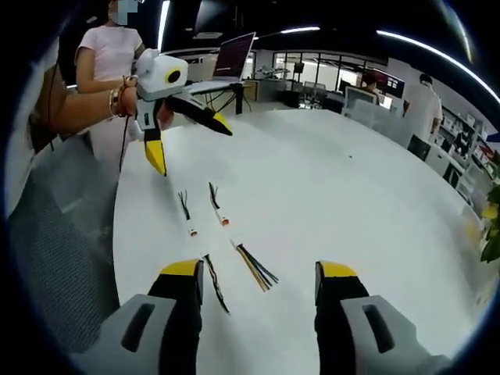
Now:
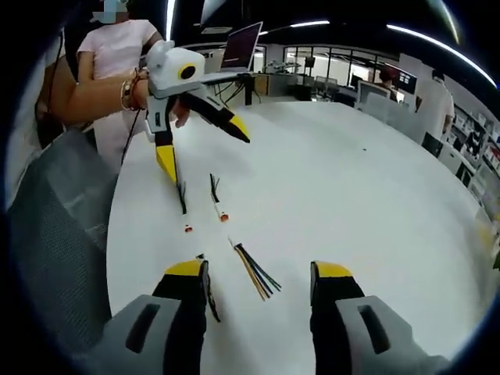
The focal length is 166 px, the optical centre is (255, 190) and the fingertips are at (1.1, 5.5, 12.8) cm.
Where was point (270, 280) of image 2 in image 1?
[269, 274]
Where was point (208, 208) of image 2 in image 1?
[209, 214]
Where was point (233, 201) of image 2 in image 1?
[232, 207]
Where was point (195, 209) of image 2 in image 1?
[198, 215]
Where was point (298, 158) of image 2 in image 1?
[288, 166]
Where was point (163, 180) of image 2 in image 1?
[165, 190]
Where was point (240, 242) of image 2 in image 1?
[241, 242]
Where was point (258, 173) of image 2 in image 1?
[251, 179]
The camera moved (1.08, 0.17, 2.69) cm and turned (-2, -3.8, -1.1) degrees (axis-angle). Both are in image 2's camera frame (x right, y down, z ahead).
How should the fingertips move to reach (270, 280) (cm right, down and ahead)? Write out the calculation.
Match in image 1: (269, 274)
Lens distortion: large, but it mostly cancels out here
With the camera's turn undone = (269, 274) rotated by (2, 3.8, 1.1) degrees = (278, 268)
Disparity in y = 268 - 280 = -12 px
Pixels from centre = 268 - 190 = 78 px
Depth = (focal length × move down - pixels from centre × move ahead) / disparity = (166 × 0.17 - 78 × 2.69) / (-12) = (28.22 - 209.82) / (-12) = -181.6 / (-12) = 15.1 cm
Right of the camera ≈ 1.6 cm
Down from the camera ≈ 9.2 cm
From the fingertips = (right, down, depth) - fingertips = (1.6, 9.2, 15.1) - (1.1, 5.5, 12.8) = (0.5, 3.7, 2.3) cm
Between the fingers? no
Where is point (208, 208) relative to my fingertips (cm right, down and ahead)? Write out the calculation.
Match in image 1: (209, 214)
Lens distortion: small
With the camera's turn undone = (209, 214) rotated by (2, 3.8, 1.1) degrees = (220, 207)
Disparity in x = 220 - 208 = 12 px
Pixels from centre = 220 - 255 = -35 px
Depth = (focal length × move right - pixels from centre × move ahead) / disparity = (166 × 1.08 - (-35) × 2.69) / 12 = (179.28 - (-94.15)) / 12 = 273.43 / 12 = 22.8 cm
Right of the camera ≈ -6.7 cm
Down from the camera ≈ 2.7 cm
From the fingertips = (right, down, depth) - fingertips = (-6.7, 2.7, 22.8) - (1.1, 5.5, 12.8) = (-7.8, -2.8, 10.0) cm
Between the fingers? no
